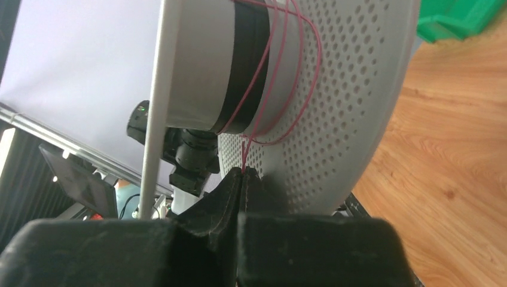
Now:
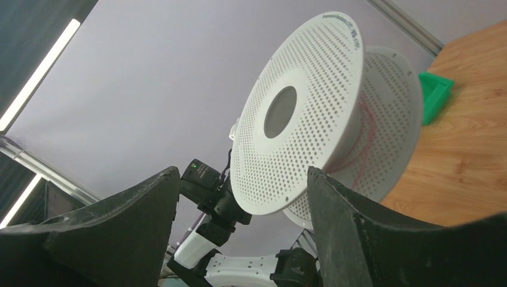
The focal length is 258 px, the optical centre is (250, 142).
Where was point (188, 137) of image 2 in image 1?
hidden
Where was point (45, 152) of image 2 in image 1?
[40, 114]
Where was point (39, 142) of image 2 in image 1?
[31, 103]
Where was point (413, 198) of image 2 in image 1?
[447, 135]
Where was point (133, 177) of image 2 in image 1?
hidden
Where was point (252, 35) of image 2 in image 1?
out of view
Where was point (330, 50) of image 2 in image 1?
out of view
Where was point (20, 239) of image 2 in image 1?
on the gripper
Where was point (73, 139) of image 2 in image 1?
[63, 97]
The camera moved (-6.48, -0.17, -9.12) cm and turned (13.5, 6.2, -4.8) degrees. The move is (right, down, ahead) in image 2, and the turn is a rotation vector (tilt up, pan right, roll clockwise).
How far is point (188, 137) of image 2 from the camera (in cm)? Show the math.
Same point in image 1: hidden, so can't triangulate
Depth by eye ≈ 78.8 cm
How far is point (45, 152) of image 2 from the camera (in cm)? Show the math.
Same point in image 1: (40, 114)
Lens distortion: small
Without the rotation = (40, 114) rotated by (-13.5, -6.2, 4.8) degrees = (-9, 155)
Disparity in x = -9 − 45 = -54 px
Pixels from centre = -9 − 250 = -259 px
Depth = (focal length × move right − pixels from centre × move ahead) ÷ disparity = (258 × (-6.48) − (-259) × (-9.12)) ÷ (-54) = (-1671.84 − 2362.08) ÷ (-54) = -4033.92 ÷ (-54) = 74.7 cm
